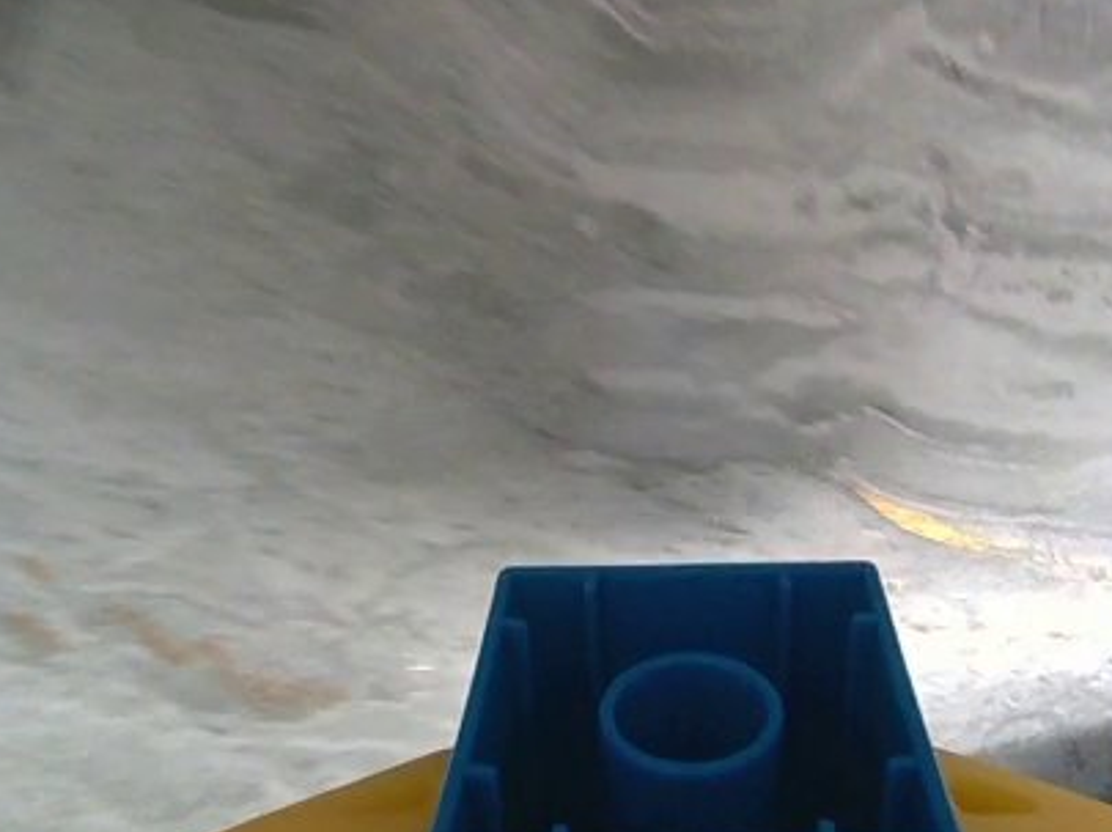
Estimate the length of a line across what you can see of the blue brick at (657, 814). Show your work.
True size ~ 3.4 cm
Endpoints: (437, 814), (954, 814)
Size in pixels = 954 - 437 = 517 px
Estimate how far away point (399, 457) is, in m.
0.14
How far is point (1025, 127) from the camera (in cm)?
13.2
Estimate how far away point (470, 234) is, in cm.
13.5
